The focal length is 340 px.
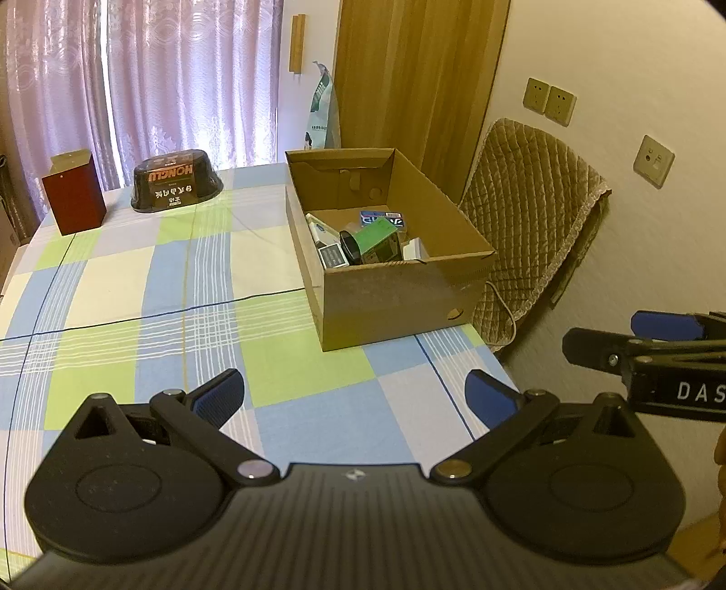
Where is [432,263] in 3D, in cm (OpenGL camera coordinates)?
(8.1, 2.8, -35.4)

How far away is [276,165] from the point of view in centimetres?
79.2

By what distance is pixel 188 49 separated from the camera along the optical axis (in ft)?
3.491

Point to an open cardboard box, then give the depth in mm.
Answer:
(390, 300), 378 mm

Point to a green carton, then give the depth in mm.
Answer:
(377, 234), 376 mm

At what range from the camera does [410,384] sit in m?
0.387

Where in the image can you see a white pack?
(320, 229)

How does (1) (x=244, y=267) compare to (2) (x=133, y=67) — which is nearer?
(1) (x=244, y=267)

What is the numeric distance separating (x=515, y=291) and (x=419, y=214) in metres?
0.439

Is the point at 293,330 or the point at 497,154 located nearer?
the point at 293,330

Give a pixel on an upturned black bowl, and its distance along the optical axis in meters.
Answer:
(175, 186), 0.595 meters

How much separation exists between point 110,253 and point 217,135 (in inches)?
44.98

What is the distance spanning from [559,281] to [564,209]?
0.209m

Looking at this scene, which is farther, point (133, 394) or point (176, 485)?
point (133, 394)

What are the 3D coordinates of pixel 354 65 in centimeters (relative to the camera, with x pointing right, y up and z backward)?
(-0.3, 54.0, -68.8)

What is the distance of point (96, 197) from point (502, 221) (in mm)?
991

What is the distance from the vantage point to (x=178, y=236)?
21.64 inches

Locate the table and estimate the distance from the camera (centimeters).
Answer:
(136, 272), 47.1 centimeters

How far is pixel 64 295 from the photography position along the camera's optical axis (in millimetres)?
411

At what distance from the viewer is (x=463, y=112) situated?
0.879 meters

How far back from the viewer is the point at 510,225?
2.715ft

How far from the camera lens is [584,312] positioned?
0.725m

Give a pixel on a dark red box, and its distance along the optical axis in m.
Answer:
(75,193), 0.475 m
